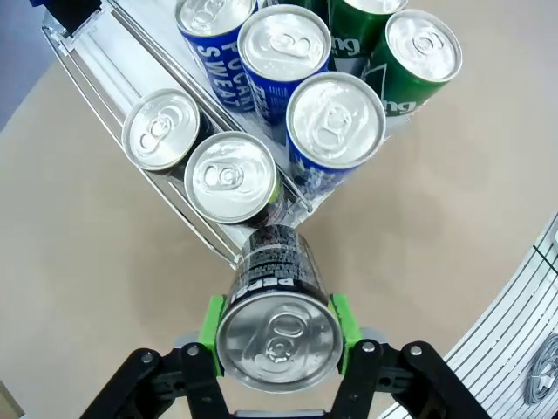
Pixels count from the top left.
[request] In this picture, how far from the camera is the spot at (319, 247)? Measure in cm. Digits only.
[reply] 29.7
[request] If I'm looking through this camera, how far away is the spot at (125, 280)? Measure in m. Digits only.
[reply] 0.298
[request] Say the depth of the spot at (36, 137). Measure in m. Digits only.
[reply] 0.306
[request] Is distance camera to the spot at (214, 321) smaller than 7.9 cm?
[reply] no
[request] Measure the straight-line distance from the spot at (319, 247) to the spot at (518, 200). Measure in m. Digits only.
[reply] 0.247
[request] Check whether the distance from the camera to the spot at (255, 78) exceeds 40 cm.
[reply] no
